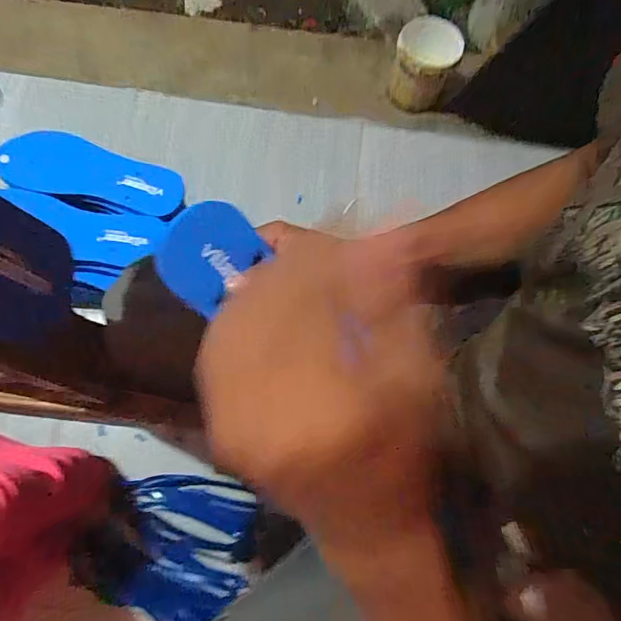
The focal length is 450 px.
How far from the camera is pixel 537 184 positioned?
0.378 metres

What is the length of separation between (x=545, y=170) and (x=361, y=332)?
31.9 cm

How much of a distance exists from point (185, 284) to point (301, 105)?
857 mm

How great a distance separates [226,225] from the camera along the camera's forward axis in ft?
1.062

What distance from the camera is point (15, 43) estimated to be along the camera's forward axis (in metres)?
0.925

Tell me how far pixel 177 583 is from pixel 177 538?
0.054m

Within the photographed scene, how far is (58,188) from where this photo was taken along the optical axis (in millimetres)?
586

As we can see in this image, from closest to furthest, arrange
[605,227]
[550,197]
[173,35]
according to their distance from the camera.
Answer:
1. [605,227]
2. [550,197]
3. [173,35]

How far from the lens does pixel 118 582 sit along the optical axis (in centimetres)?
55.8

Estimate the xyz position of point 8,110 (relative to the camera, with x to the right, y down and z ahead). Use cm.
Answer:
(-47.8, -31.3, 70.0)

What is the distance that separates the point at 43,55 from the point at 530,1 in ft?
3.690

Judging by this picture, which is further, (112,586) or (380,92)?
(380,92)

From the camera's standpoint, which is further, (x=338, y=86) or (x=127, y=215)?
(x=338, y=86)

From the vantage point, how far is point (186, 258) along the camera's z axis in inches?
12.48

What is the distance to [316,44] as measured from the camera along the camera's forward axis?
38.76 inches

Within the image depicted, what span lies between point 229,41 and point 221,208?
820 mm

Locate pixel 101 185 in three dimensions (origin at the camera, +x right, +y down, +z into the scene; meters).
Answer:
(-0.282, -0.166, 0.596)

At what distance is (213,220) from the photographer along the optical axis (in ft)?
1.046

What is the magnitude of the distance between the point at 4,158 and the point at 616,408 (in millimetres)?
715

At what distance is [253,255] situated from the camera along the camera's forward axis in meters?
0.339

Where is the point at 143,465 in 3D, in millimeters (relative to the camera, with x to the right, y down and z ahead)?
(-235, 215, 607)

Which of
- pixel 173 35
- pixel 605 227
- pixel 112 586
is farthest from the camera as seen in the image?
pixel 173 35
